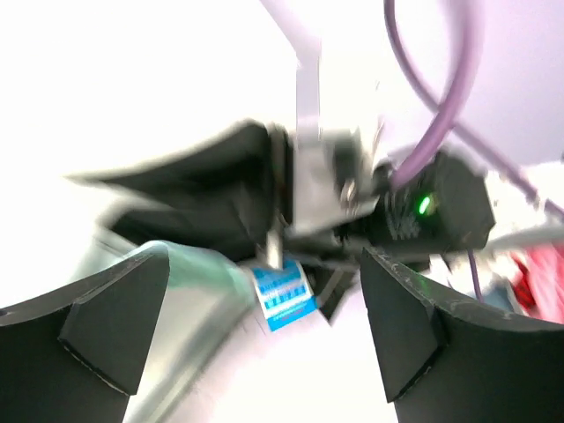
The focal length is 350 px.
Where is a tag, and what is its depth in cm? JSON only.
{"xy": [286, 300], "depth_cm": 31.3}
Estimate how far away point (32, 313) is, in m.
0.076
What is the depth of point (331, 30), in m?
0.656
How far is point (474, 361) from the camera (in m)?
0.062
